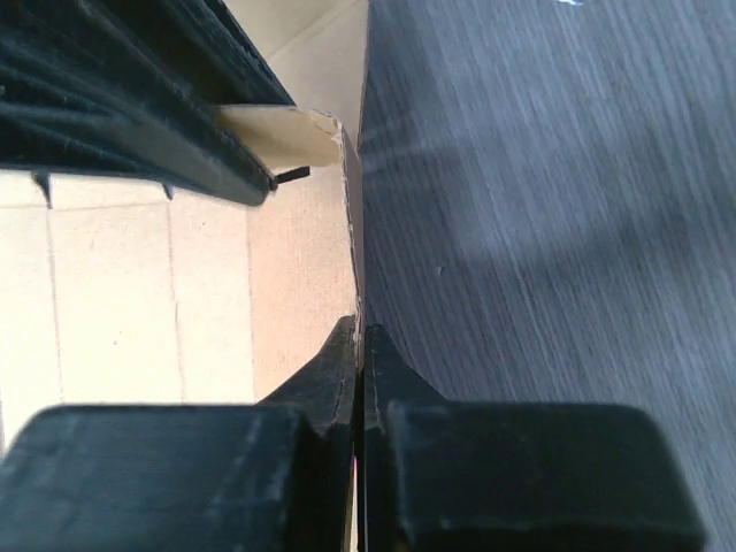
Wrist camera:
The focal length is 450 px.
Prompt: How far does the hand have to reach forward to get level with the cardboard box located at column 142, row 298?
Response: approx. 0.051 m

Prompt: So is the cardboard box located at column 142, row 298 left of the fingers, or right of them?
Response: left

